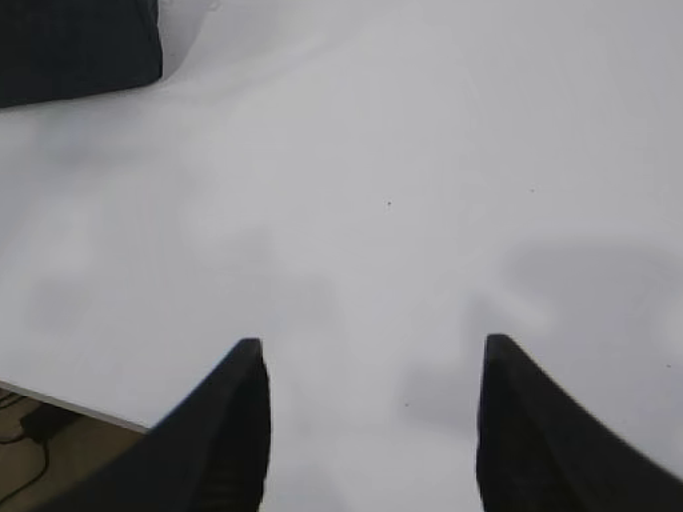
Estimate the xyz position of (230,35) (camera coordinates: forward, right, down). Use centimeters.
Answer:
(54.0, -9.1, -18.1)

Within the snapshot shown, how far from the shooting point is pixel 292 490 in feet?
1.084

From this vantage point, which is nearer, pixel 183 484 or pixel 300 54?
pixel 183 484

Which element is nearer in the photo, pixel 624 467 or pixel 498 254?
pixel 624 467

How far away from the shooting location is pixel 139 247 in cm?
42.4

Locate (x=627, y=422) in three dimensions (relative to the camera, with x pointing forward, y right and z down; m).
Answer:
(0.335, 0.148, 0.086)

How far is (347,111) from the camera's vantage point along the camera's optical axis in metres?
0.481

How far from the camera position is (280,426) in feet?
1.147

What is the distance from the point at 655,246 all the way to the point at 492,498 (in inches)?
13.08

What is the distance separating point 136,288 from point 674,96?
15.47 inches

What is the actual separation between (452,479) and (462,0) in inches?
15.56

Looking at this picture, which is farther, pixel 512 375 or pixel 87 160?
pixel 87 160

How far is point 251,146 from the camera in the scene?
468 millimetres

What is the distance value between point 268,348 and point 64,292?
0.438 ft

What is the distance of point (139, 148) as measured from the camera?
47.4cm

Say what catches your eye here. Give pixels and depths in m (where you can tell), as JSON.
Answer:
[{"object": "lunch bag", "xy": [46, 22], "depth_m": 0.441}, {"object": "cable", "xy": [6, 442]}]

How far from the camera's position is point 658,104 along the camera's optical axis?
0.459 m

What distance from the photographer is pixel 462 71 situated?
0.496 m
